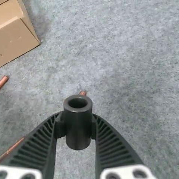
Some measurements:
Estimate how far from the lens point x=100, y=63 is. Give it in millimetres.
About 266 mm
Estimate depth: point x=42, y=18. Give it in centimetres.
About 34.0 cm
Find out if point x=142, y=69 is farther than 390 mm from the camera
No
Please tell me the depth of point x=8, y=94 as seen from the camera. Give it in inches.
About 11.0 in
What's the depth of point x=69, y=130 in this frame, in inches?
About 4.7 in
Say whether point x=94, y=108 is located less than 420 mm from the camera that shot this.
Yes
